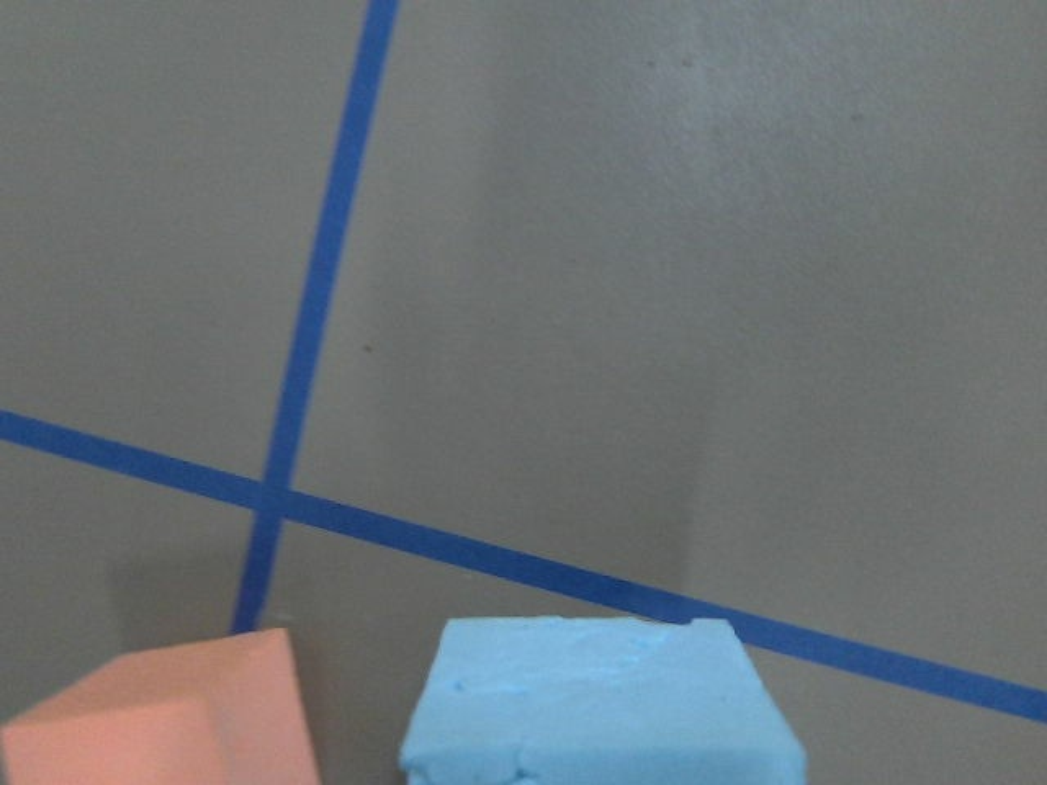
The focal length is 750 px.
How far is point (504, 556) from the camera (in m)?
0.26
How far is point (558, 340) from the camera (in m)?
0.26
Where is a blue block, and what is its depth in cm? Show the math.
Location: (550, 699)
Endpoints: (419, 700), (771, 700)
Size in pixels = 771 - 419 = 352 px
True size ~ 6.2 cm
Distance = focal length * true size / size in pixels = 750 * 6.2 / 352 = 13.2 cm
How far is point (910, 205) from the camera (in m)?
0.25
